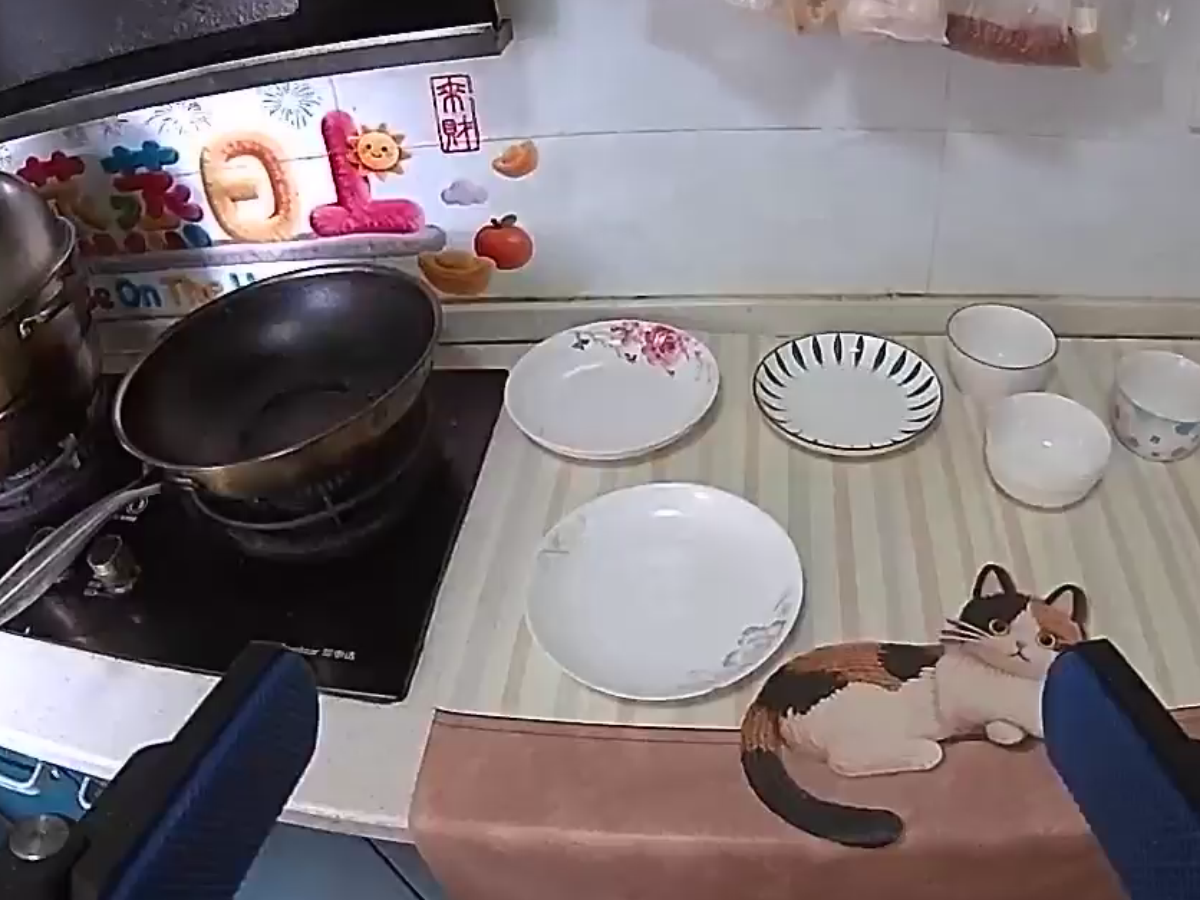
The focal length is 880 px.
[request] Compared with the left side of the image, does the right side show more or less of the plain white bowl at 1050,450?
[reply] more
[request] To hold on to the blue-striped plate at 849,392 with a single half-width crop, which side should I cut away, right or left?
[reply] left
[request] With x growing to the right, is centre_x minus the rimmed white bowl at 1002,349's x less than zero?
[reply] yes
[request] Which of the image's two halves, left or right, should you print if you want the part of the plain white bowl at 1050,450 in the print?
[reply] right
